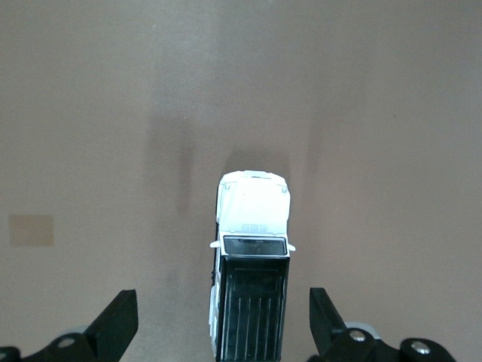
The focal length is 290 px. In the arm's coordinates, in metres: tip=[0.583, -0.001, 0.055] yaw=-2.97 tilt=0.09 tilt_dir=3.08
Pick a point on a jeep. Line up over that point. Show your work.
Jeep: pixel (250, 264)
Spot straight below the gripper: (224, 286)
Gap right in the image: about 0.015 m
Gap up in the image: about 0.013 m
Image right, in the arm's axes = (cos(yaw), sin(yaw)) = (cos(-2.97), sin(-2.97)) = (-0.985, -0.171)
Image up, in the arm's axes = (-sin(yaw), cos(yaw)) = (0.171, -0.985)
Move = gap right * image right + gap up * image up = 0.015 * (-0.985, -0.171) + 0.013 * (0.171, -0.985) = (-0.013, -0.015) m
Target = tip + move = (0.583, -0.001) + (-0.013, -0.015) = (0.570, -0.016) m
Length of the move = sqrt((-0.013)^2 + (-0.015)^2) = 0.01985 m
Already lined up (within 0.02 m)? 0.01985 < 0.02, so yes
